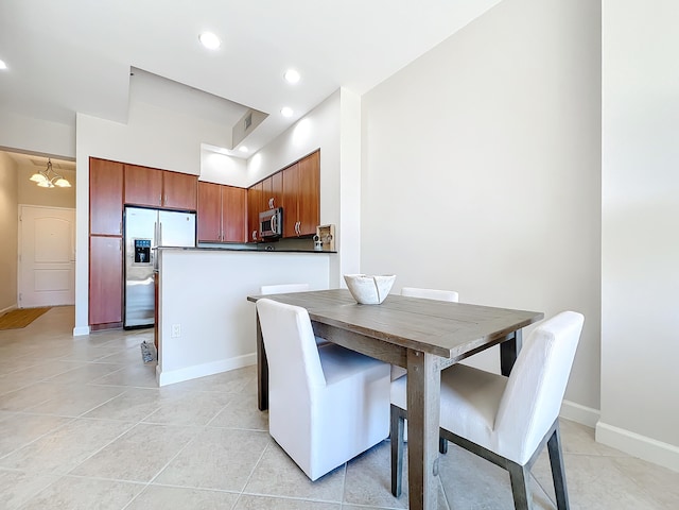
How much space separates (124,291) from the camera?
4.13 metres

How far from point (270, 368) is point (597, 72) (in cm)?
252

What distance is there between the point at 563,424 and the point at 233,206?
208 inches

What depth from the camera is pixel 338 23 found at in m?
2.36

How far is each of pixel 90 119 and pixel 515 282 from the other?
5319 mm

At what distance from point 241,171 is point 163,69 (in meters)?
2.62

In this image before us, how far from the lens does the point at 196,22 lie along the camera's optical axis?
2326mm

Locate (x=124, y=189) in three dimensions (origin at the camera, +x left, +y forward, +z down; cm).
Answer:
(306, 415, -93)

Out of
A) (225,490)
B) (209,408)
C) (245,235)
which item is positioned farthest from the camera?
(245,235)

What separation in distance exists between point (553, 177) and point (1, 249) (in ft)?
26.5

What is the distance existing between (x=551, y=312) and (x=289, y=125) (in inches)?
149

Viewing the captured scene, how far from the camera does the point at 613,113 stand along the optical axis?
5.08 ft

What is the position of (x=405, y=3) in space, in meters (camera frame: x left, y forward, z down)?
(-0.49, 2.17, -1.86)

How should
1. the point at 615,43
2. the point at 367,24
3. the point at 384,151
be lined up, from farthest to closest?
the point at 384,151, the point at 367,24, the point at 615,43

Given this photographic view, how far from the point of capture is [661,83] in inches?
56.1

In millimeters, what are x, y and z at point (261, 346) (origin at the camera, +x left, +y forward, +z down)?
(508, 1900, 597)

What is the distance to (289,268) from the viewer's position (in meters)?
3.02

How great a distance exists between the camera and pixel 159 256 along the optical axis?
2.37 metres

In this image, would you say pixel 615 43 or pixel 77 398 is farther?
pixel 77 398

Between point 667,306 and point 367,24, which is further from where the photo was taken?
point 367,24

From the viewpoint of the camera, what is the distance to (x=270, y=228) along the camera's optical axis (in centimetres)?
456

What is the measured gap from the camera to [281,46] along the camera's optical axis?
261 cm

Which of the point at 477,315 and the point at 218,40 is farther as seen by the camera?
the point at 218,40
